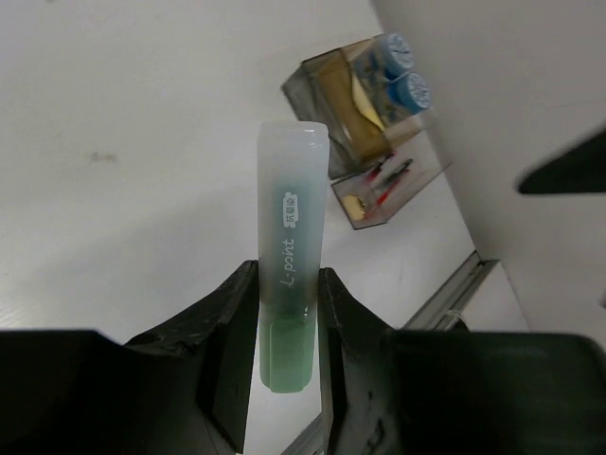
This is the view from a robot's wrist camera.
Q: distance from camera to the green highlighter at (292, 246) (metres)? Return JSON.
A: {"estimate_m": 0.132}
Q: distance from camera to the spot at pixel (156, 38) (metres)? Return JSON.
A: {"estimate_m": 0.429}
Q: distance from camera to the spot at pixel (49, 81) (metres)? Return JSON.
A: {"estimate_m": 0.358}
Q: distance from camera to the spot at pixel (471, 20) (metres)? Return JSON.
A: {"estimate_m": 0.624}
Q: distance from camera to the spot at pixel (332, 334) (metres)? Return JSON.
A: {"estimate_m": 0.080}
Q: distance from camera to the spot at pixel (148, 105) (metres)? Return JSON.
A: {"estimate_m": 0.411}
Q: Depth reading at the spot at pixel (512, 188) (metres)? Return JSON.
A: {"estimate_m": 0.696}
